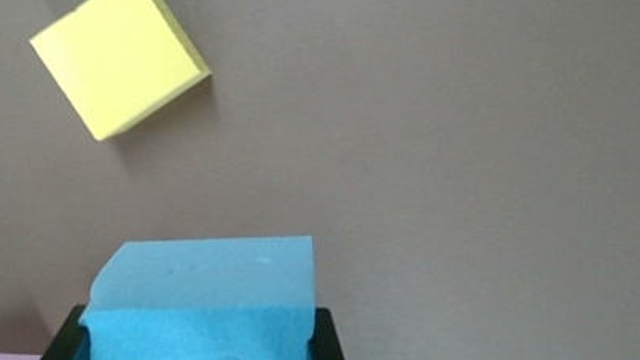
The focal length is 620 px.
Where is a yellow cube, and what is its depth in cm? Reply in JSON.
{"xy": [118, 53], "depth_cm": 30.3}
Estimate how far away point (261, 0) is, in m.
0.356
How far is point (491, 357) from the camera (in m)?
0.369
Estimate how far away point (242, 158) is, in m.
0.365
